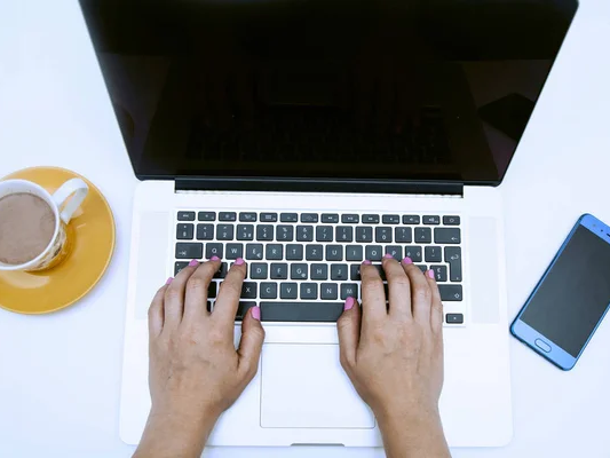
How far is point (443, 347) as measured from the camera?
0.63 m

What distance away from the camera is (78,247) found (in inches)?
25.7

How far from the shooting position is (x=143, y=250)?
64 centimetres

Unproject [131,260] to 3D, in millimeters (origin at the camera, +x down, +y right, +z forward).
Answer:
(38, -213, 636)

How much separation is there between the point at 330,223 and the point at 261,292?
12 centimetres

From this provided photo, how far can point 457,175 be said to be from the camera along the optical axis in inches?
25.7

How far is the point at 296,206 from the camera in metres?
0.66

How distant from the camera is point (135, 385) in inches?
24.4

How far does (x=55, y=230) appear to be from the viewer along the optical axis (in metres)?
0.58

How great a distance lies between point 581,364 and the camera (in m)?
0.66

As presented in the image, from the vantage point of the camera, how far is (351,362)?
610mm

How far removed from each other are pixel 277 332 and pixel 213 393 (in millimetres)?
100

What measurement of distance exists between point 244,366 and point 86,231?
262mm

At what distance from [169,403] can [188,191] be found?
0.25m

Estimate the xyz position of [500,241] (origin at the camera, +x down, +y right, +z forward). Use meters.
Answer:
(0.02, 0.25, 0.66)

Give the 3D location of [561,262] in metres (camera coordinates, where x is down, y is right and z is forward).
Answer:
(0.04, 0.33, 0.68)

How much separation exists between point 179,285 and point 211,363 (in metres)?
0.10

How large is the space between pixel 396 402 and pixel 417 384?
0.03 meters
